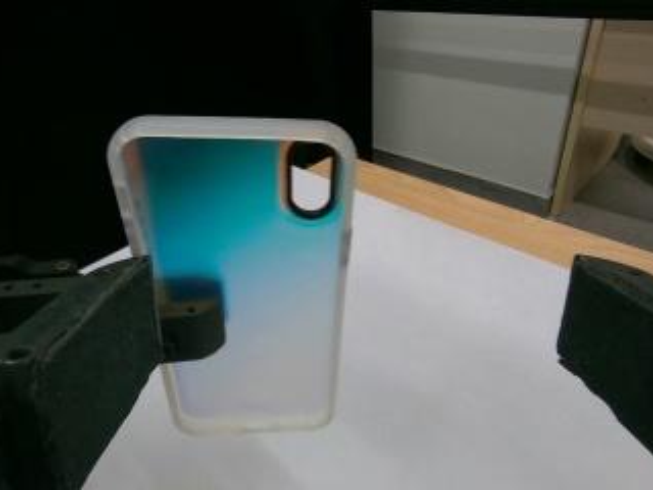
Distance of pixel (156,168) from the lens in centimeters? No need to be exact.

14

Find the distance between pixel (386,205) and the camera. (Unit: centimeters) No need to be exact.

51

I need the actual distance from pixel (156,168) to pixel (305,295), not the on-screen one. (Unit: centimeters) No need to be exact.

7

